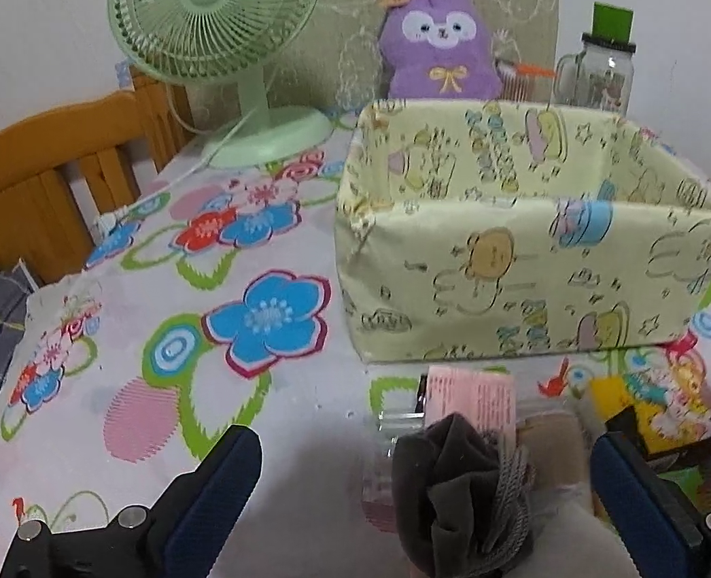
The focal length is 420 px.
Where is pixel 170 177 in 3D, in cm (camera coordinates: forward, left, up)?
(46.7, 23.1, 13.6)

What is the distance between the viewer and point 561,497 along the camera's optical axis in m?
0.132

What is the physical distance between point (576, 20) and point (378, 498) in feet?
2.118

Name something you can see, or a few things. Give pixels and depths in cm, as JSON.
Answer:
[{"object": "pale green desk fan", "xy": [215, 7], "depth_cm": 30.2}, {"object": "flower-print tablecloth", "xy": [161, 354], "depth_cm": 24.7}]

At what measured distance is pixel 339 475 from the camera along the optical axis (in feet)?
0.581

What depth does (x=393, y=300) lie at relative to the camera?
7.09 inches

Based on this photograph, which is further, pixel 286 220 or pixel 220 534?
pixel 286 220

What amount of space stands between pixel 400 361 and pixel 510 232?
9.8cm

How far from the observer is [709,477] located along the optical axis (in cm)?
13.5

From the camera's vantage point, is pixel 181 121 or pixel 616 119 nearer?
pixel 616 119

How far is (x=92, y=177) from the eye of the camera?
2.020 ft

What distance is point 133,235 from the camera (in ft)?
1.223

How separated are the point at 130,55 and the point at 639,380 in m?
0.496

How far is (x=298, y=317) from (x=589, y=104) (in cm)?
44.0

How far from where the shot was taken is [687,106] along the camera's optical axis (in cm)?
50.5

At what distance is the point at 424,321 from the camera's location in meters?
0.187

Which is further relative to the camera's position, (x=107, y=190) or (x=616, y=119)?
(x=107, y=190)

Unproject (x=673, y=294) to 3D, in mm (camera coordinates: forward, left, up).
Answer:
(171, -163, -1)
